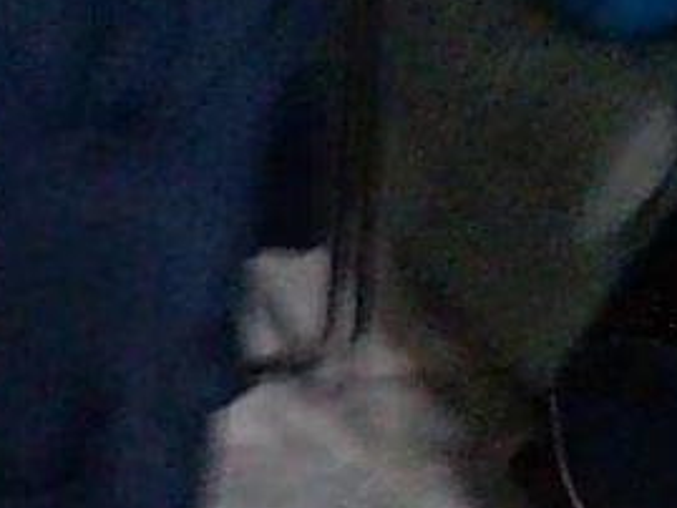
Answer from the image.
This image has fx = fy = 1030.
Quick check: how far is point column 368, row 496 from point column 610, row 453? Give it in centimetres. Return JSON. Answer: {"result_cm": 94.5}
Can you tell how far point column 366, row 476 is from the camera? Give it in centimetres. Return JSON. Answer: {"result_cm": 103.7}
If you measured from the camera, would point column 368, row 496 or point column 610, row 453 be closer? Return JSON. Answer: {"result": "point column 610, row 453"}
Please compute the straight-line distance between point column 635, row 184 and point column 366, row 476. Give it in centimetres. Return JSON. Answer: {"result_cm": 38.6}
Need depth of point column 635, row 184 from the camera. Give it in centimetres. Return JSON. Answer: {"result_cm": 87.9}
